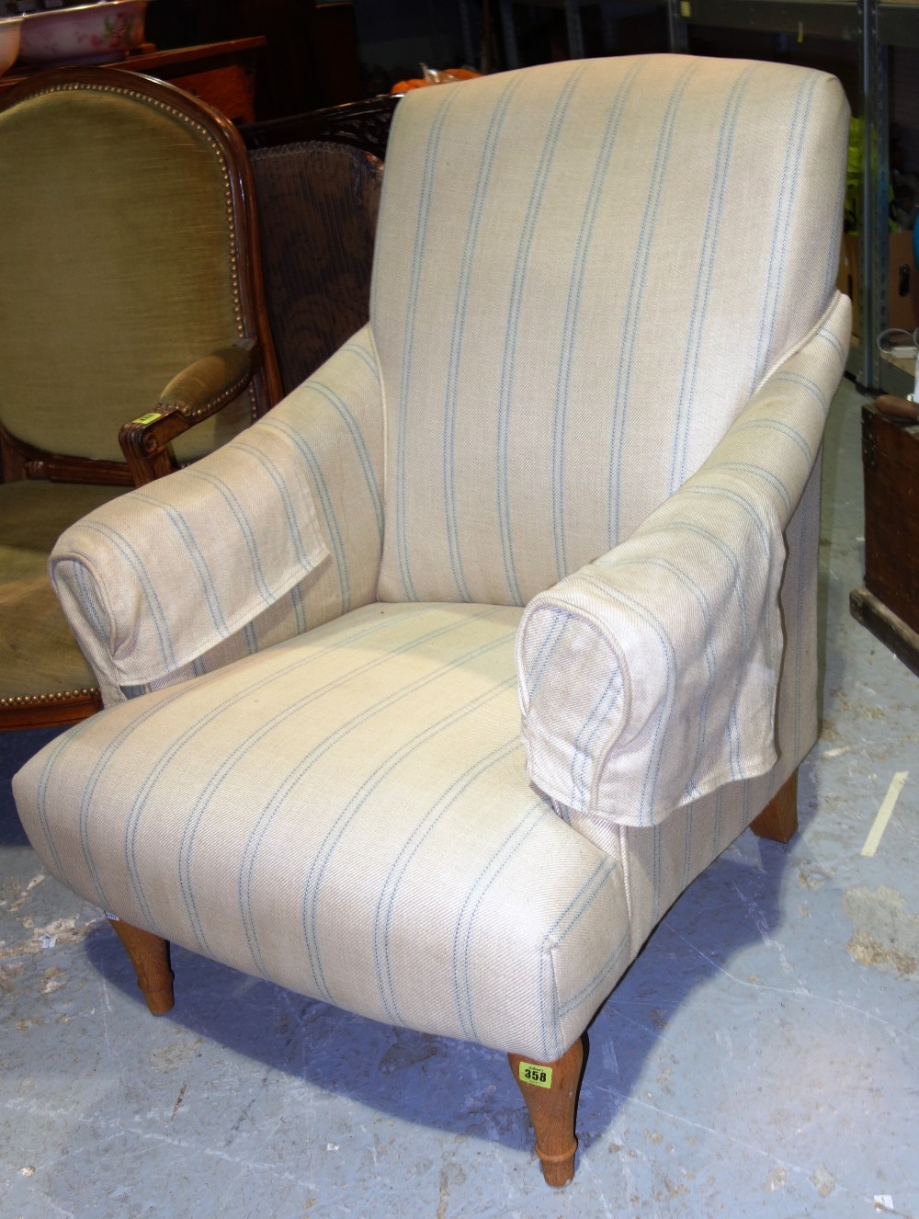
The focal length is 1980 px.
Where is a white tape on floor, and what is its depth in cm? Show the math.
Pixel: (885, 812)
Edges: (866, 853), (903, 770)
Size in the image = √((903 - 866)² + (853 - 770)²) = 91 px
Real size ≈ 11.0 cm
Distance from the camera = focal length · real size / size in the image = 1980 · 11.0 / 91 = 239.3 cm
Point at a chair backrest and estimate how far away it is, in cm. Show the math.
Pixel: (585, 299)
Edges: (385, 597), (742, 64)
Size in the image = √((742 - 385)² + (597 - 64)²) = 642 px
Real size ≈ 71.2 cm
Distance from the camera = focal length · real size / size in the image = 1980 · 71.2 / 642 = 219.6 cm
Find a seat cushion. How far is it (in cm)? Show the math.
Pixel: (346, 829)
Edges: (54, 741), (624, 917)
Size in the image = √((624 - 54)² + (917 - 741)²) = 597 px
Real size ≈ 59.3 cm
Distance from the camera = focal length · real size / size in the image = 1980 · 59.3 / 597 = 196.7 cm
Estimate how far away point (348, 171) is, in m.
2.76
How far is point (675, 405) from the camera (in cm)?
212.8
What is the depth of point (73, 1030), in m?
2.28
